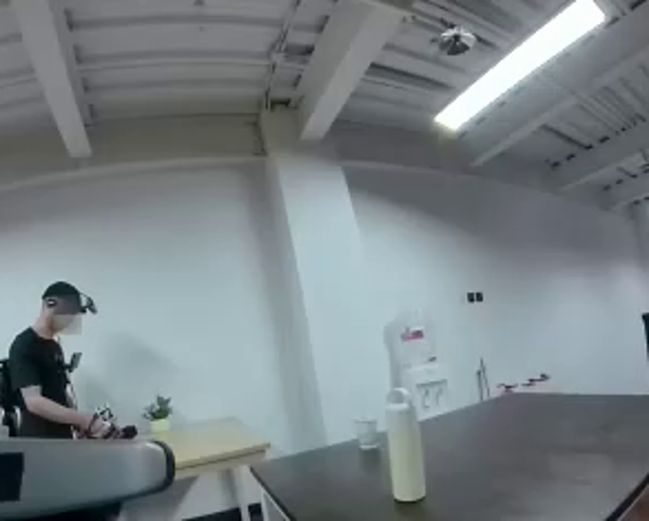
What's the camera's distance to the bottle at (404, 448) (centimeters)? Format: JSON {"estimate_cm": 50.0}
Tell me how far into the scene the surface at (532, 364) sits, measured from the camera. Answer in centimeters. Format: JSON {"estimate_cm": 302.4}
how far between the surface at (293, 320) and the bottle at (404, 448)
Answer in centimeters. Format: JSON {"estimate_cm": 172.0}
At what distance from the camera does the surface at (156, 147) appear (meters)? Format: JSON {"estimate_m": 2.149}
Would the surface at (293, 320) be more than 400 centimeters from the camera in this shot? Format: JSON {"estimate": false}
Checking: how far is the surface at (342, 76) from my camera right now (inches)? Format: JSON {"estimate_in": 76.3}
